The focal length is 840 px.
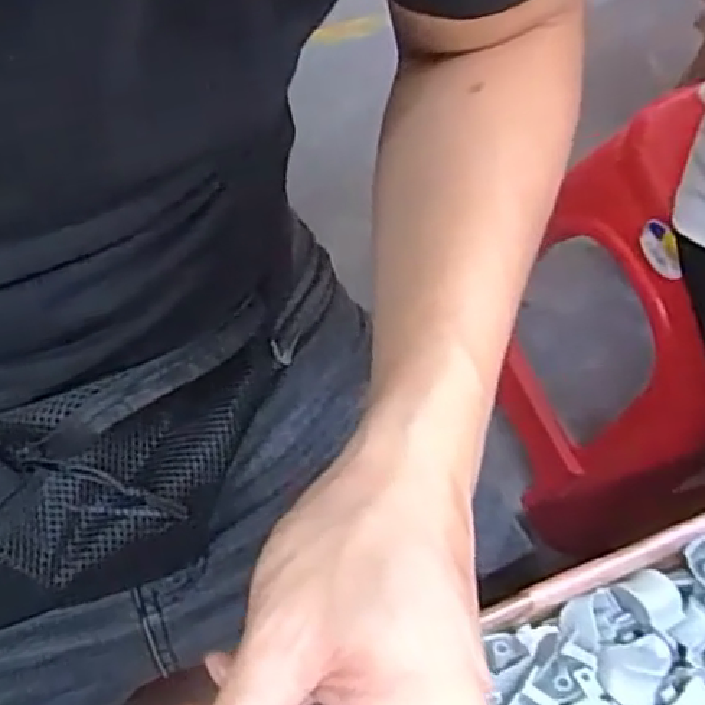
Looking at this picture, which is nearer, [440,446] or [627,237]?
[440,446]

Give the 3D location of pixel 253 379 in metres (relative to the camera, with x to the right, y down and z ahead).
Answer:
(-0.057, 0.015, 0.463)

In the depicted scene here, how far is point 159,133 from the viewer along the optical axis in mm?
281

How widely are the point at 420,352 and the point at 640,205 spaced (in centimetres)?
58.0

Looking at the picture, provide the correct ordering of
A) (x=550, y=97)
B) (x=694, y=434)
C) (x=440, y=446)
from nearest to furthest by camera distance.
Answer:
(x=440, y=446) < (x=550, y=97) < (x=694, y=434)

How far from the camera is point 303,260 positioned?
53.6 centimetres

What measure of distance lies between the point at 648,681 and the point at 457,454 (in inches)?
6.83

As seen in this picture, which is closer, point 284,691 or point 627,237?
point 284,691

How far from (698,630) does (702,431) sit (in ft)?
1.368

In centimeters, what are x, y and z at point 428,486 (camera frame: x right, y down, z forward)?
(2.3, 4.2, 26.9)

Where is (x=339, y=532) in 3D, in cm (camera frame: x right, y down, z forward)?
(-0.5, 5.4, 25.3)

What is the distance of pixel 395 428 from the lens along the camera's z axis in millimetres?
276

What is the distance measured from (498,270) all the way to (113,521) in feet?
0.705

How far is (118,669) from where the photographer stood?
45.9 centimetres

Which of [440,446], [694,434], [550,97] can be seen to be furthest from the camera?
[694,434]

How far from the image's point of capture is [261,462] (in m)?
0.492

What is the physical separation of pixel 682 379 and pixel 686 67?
0.561 meters

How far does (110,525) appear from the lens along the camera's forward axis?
0.394 metres

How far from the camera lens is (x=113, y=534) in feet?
1.293

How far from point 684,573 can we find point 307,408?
0.210 m

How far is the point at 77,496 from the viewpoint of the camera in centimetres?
39.2

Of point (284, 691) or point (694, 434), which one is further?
point (694, 434)

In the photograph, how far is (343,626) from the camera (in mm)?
236
